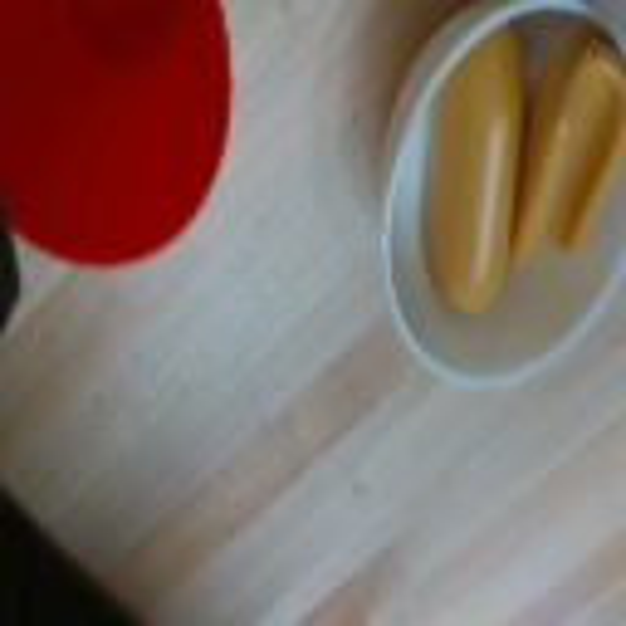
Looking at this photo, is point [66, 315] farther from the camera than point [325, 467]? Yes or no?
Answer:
No.
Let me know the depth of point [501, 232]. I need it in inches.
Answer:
10.2 in.
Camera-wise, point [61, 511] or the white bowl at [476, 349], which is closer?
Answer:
The white bowl at [476, 349].
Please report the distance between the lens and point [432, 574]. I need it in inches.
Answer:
15.4 in.
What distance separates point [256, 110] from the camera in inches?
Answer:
10.0 in.
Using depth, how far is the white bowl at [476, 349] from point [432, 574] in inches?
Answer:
6.4 in.
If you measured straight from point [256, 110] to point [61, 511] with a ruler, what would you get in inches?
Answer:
7.5 in.
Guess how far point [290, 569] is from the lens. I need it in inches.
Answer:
14.5 in.
